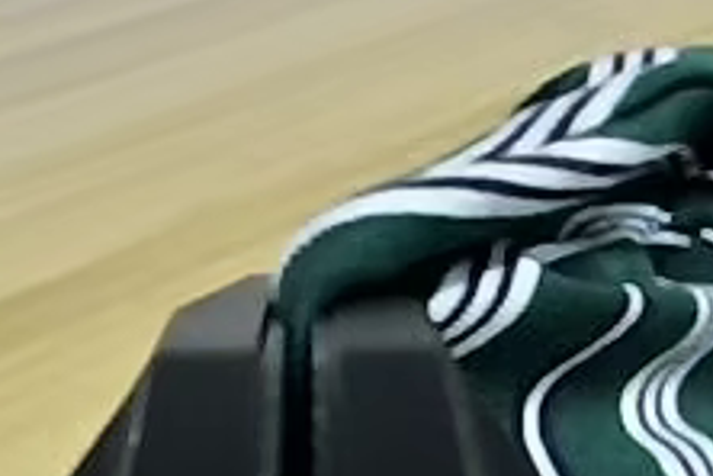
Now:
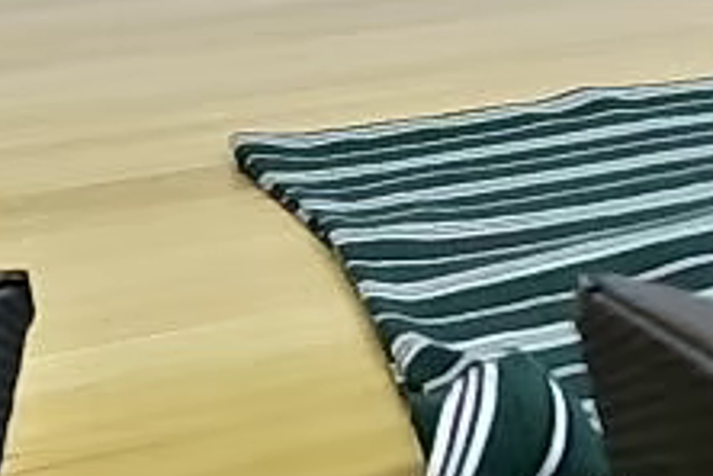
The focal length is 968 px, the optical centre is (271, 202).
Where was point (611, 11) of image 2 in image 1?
[293, 43]
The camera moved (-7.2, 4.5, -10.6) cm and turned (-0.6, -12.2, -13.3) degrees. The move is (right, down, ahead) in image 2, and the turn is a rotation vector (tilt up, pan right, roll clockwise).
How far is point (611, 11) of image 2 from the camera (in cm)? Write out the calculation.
Same point in image 1: (293, 43)
Lens distortion: small
Corrected for the turn = (293, 43) rotated by (0.6, 12.2, 13.3) degrees = (541, 61)
Shift in x = 541 - 611 = -70 px
Pixels from centre = 541 - 271 = 270 px
Depth = (focal length * move right - pixels from centre * move ahead) / shift = (968 * (-7.2) - 270 * (-10.6)) / (-70) = (-6969.6 - (-2862)) / (-70) = -4107.6 / (-70) = 58.7 cm
